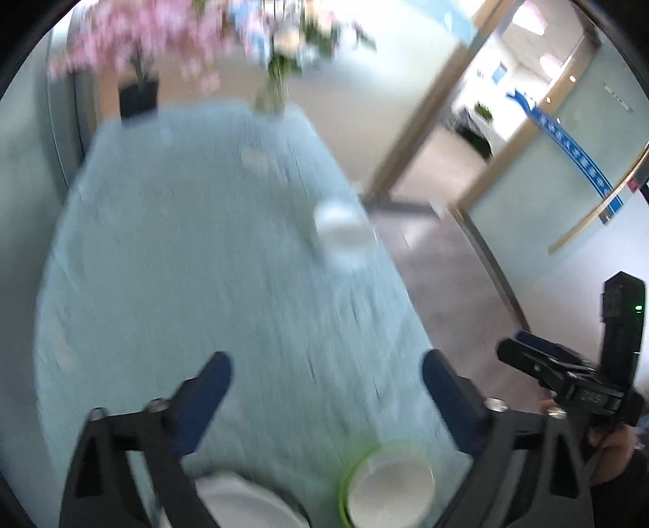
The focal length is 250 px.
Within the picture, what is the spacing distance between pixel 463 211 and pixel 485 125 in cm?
325.9

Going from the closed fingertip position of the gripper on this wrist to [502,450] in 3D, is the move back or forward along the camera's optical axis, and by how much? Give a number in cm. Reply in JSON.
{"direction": "back", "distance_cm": 8.4}

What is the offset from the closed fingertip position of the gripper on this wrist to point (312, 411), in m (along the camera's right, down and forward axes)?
(-0.014, 0.106, 0.113)

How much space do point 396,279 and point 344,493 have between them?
312mm

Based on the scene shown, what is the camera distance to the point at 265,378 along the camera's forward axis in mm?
246

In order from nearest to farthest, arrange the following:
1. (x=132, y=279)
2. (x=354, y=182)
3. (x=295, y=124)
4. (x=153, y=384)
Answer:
(x=153, y=384) → (x=132, y=279) → (x=295, y=124) → (x=354, y=182)

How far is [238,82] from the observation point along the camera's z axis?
1.769 feet

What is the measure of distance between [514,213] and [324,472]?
1.93 m

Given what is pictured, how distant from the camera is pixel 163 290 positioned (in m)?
0.25

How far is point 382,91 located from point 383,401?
1019mm

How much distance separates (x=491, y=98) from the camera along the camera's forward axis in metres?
2.91

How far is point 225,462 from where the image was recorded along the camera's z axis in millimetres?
186

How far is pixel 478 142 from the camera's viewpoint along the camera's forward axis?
3409 millimetres

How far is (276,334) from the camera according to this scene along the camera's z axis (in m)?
0.28

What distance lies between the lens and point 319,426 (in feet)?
0.78

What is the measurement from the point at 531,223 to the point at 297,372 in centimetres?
185.0

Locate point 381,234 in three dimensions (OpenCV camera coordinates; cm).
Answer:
(27.0, -22.4, 116.6)

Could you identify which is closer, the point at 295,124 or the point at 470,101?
the point at 295,124

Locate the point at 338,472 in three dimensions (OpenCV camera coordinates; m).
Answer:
(0.014, 0.210, 0.214)

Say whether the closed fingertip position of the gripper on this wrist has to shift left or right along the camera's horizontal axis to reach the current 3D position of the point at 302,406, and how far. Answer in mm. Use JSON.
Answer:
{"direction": "left", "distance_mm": 25}

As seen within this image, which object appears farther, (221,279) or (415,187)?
(415,187)

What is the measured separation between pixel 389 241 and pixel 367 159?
16.28 inches

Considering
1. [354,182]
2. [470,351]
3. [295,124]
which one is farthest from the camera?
[354,182]

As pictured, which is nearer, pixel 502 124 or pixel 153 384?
pixel 153 384

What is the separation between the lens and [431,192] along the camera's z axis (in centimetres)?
165.1

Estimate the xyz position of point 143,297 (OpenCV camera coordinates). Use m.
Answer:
(-0.216, 0.019, 0.237)

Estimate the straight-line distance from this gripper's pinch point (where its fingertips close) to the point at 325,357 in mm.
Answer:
160
